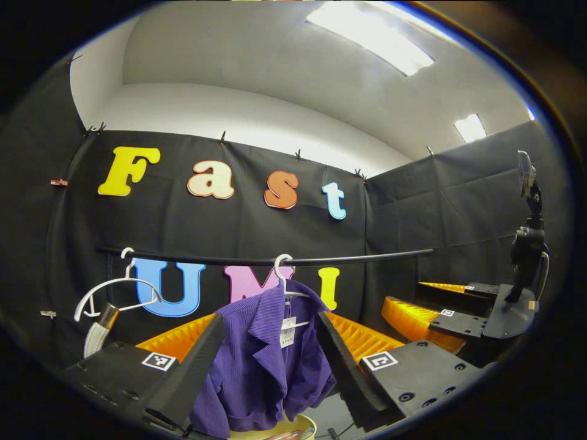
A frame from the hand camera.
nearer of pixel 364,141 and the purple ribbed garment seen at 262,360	purple ribbed garment seen at 262,360
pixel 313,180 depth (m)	1.26
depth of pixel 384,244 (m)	1.15
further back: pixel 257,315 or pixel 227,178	pixel 227,178
